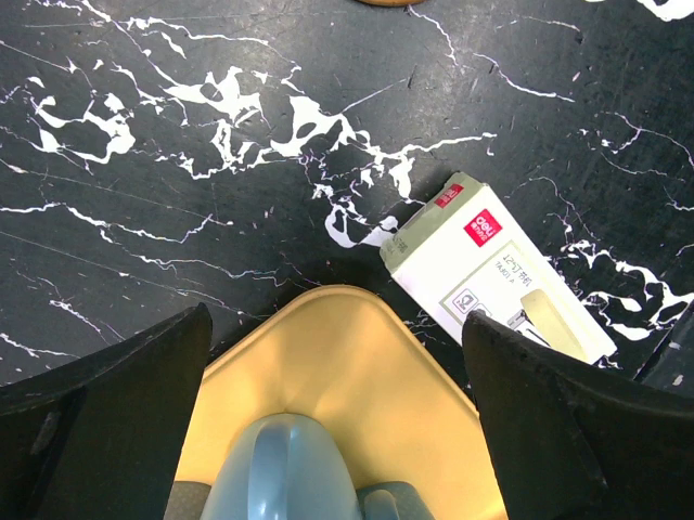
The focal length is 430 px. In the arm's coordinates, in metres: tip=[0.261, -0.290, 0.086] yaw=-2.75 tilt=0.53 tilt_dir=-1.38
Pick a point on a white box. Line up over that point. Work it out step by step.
White box: at (488, 272)
Spot straight below the gripper: (320, 253)
Gap right in the image ≈ 0.070 m
Gap up in the image ≈ 0.001 m
Image right, in the arm's axes = (cos(yaw), sin(yaw)) = (cos(-2.75), sin(-2.75)) = (-0.924, -0.382)
Image up, in the arm's axes = (-sin(yaw), cos(yaw)) = (0.382, -0.924)
Move = gap right × image right + gap up × image up = 0.070 × (-0.924, -0.382) + 0.001 × (0.382, -0.924) = (-0.064, -0.028) m
Target = tip + move = (0.261, -0.290) + (-0.064, -0.028) = (0.197, -0.318) m
Distance to move = √((-0.064)² + (-0.028)²) = 0.070 m
Already lined up (within 0.02 m)? 0.070 ≥ 0.02, so no
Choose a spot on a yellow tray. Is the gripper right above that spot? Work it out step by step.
Yellow tray: at (337, 369)
Spot straight below the gripper: (320, 253)
Gap right in the image ≈ 0.008 m
Gap up in the image ≈ -0.066 m
Image right, in the arm's axes = (cos(yaw), sin(yaw)) = (cos(-2.75), sin(-2.75)) = (-0.924, -0.382)
Image up, in the arm's axes = (-sin(yaw), cos(yaw)) = (0.382, -0.924)
Move = gap right × image right + gap up × image up = 0.008 × (-0.924, -0.382) + (-0.066) × (0.382, -0.924) = (-0.033, 0.058) m
Target = tip + move = (0.261, -0.290) + (-0.033, 0.058) = (0.228, -0.232) m
Distance to move = √((-0.033)² + 0.058²) = 0.067 m
Lined up (within 0.02 m)? 0.067 ≥ 0.02, so no
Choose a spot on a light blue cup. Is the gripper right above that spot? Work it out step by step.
Light blue cup: at (277, 477)
Spot straight below the gripper: (320, 253)
Gap right in the image ≈ -0.023 m
Gap up in the image ≈ -0.066 m
Image right, in the arm's axes = (cos(yaw), sin(yaw)) = (cos(-2.75), sin(-2.75)) = (-0.924, -0.382)
Image up, in the arm's axes = (-sin(yaw), cos(yaw)) = (0.382, -0.924)
Move = gap right × image right + gap up × image up = -0.023 × (-0.924, -0.382) + (-0.066) × (0.382, -0.924) = (-0.004, 0.070) m
Target = tip + move = (0.261, -0.290) + (-0.004, 0.070) = (0.257, -0.220) m
Distance to move = √((-0.004)² + 0.070²) = 0.070 m
Lined up (within 0.02 m)? 0.070 ≥ 0.02, so no
